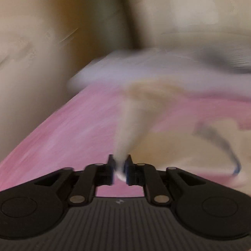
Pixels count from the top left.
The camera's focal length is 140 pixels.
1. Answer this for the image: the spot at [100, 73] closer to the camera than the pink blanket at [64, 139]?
no
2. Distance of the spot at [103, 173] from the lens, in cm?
10.1 cm
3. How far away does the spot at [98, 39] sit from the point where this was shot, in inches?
64.5 in
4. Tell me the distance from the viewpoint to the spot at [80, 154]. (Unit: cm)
42.9 cm
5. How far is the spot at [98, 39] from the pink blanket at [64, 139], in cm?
163.3 cm
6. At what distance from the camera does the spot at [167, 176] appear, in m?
0.090 m
